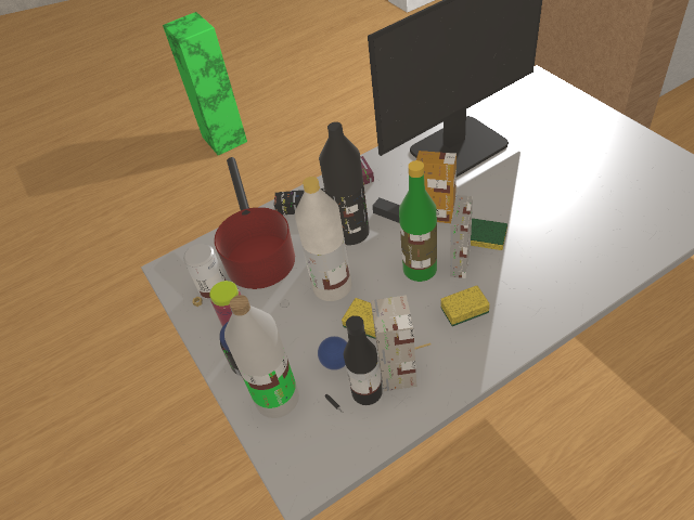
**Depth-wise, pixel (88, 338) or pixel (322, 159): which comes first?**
The nearer one is pixel (322, 159).

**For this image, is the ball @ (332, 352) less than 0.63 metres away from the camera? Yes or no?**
No

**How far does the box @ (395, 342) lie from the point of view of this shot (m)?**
About 1.09 metres.

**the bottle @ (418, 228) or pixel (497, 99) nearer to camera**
The bottle @ (418, 228) is the nearer one.

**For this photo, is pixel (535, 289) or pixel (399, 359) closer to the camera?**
Pretty sure it's pixel (399, 359).

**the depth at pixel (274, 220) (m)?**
Estimated at 1.47 metres.

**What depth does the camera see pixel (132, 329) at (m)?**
2.34 metres or so.

